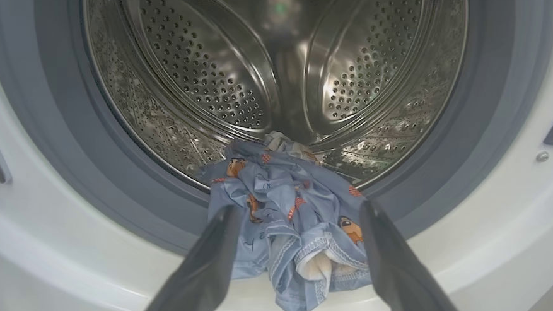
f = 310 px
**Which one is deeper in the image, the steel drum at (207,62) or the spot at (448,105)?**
The steel drum at (207,62).

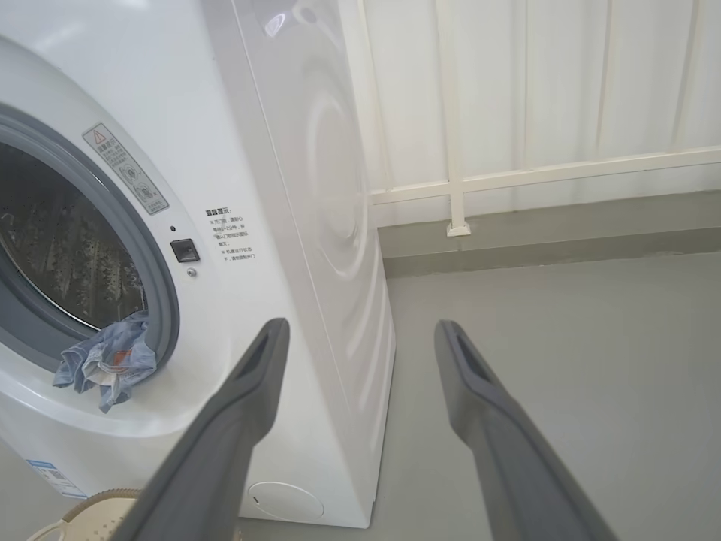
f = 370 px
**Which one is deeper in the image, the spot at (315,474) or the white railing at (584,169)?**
The white railing at (584,169).

